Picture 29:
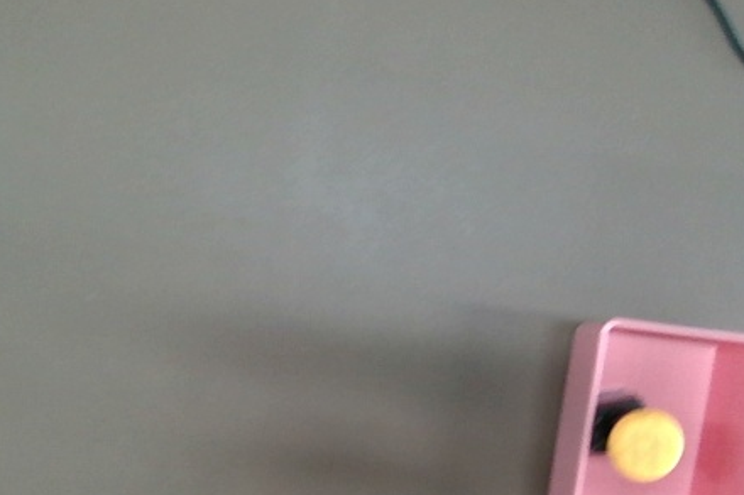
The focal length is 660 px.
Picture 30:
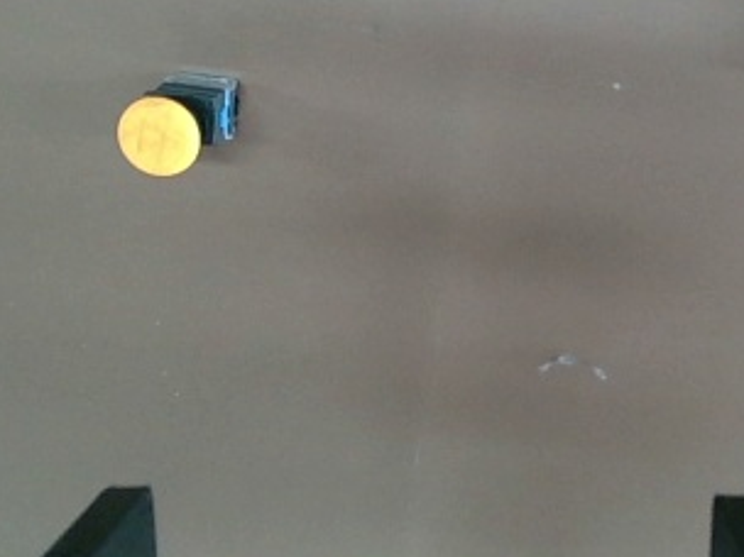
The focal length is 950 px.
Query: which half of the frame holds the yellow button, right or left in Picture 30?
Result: Left
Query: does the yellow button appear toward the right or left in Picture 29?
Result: Right
